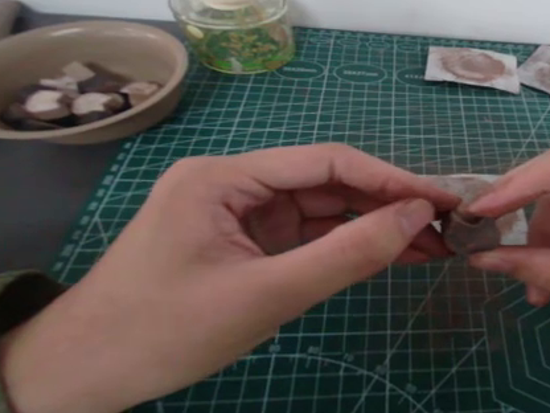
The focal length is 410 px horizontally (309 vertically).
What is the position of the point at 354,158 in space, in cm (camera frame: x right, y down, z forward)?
(2.7, -2.2, 14.7)

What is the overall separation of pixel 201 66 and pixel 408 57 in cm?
15.0

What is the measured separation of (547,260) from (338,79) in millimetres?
224

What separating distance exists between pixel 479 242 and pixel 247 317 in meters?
0.08

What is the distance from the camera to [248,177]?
0.488 ft

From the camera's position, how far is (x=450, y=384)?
0.19 metres

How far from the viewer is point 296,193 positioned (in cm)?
18.5

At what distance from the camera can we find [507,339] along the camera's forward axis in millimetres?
191

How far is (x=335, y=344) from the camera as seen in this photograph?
0.21 meters

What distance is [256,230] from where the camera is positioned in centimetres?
18.1

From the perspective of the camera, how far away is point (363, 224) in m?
0.13

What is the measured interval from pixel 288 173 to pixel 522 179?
0.264 feet

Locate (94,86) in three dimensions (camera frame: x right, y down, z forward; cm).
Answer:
(-10.4, -9.8, 28.9)

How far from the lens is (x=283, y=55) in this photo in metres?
0.29

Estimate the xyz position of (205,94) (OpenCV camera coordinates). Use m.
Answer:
(-0.046, -0.099, 0.296)

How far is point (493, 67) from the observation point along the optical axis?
0.884 feet
